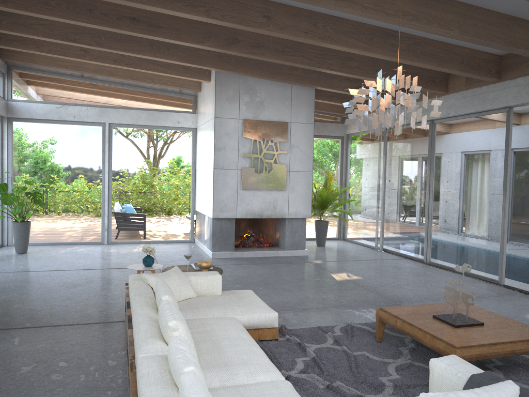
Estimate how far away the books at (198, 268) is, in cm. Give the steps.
Endpoints: (190, 265), (213, 268)
Real span ≈ 28.2 cm
Span in the image = √((213 − 190)² + (268 − 265)²) = 23 px
Focal length ≈ 460 px
Depth = focal length × real span ÷ span in the image = 460 × 28.2 ÷ 23 = 564.0 cm
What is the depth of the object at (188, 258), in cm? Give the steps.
Endpoints: (184, 254), (187, 272)
Real span ≈ 20.6 cm
Span in the image = √((187 − 184)² + (272 − 254)²) = 18 px
Depth = focal length × real span ÷ span in the image = 460 × 20.6 ÷ 18 = 526.4 cm
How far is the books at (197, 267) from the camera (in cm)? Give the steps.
Endpoints: (191, 264), (212, 264)
Real span ≈ 25.5 cm
Span in the image = 212 − 191 = 21 px
Depth = focal length × real span ÷ span in the image = 460 × 25.5 ÷ 21 = 558.6 cm
